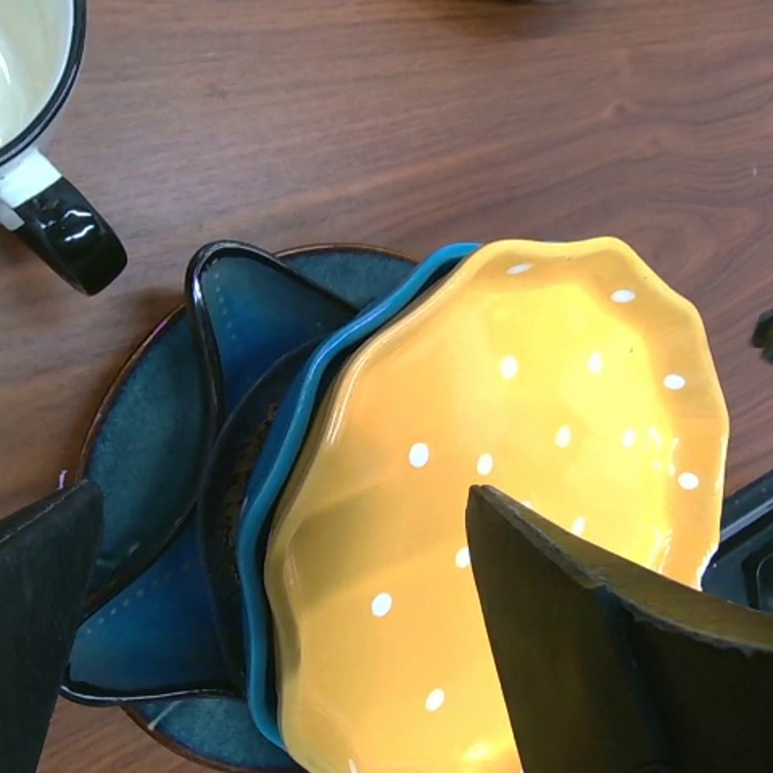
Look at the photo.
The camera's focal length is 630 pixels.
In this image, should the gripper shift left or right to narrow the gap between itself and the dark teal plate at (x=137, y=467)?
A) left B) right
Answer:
A
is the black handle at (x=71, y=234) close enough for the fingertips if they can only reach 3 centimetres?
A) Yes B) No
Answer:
B
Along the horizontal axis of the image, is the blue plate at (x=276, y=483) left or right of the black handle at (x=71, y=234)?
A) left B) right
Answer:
B
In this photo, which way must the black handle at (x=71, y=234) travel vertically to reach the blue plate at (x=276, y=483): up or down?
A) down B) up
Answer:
A
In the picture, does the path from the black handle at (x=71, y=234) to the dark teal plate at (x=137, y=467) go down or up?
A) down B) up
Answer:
A
